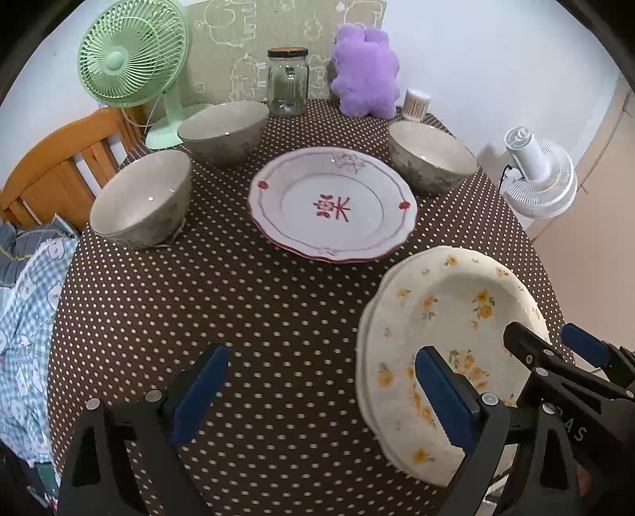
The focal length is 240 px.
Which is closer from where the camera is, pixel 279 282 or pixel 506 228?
pixel 279 282

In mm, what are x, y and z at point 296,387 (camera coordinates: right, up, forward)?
(-18, -86, 172)

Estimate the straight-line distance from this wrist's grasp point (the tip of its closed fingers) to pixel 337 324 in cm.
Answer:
7.1

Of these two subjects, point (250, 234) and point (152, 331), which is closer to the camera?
point (152, 331)

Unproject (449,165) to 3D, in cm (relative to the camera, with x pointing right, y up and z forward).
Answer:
(17.9, 15.2, 27.8)

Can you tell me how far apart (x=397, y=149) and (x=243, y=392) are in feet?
0.93

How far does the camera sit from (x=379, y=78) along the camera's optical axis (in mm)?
332

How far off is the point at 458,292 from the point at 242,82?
1.831 ft

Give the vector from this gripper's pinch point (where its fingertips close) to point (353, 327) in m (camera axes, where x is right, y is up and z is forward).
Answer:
(0.028, -0.008, 0.069)

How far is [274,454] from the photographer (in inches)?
5.68

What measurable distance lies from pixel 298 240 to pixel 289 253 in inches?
1.23

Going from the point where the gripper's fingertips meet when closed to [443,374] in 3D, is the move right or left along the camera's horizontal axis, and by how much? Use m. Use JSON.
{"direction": "right", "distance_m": 0.049}

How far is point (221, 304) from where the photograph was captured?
20.1cm

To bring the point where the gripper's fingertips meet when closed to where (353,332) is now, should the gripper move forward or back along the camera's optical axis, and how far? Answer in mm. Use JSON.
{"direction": "forward", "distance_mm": 67}

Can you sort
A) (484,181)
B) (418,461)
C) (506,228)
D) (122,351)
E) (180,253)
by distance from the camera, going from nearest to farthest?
(418,461) → (122,351) → (180,253) → (506,228) → (484,181)

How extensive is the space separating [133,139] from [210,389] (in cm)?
62.6

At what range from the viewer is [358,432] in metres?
0.16

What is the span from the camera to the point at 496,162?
2.081 ft

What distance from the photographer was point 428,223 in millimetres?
266

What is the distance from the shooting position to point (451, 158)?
273mm

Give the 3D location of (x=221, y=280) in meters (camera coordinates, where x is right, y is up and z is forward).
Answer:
(-0.091, -0.004, 0.212)

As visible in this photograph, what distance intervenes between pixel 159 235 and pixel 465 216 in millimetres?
361

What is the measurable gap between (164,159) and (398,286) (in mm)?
270

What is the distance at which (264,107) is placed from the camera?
0.26 meters

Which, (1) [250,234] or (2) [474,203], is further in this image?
(2) [474,203]

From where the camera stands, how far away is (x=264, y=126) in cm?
25.7

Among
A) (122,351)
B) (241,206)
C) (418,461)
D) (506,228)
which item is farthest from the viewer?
(506,228)
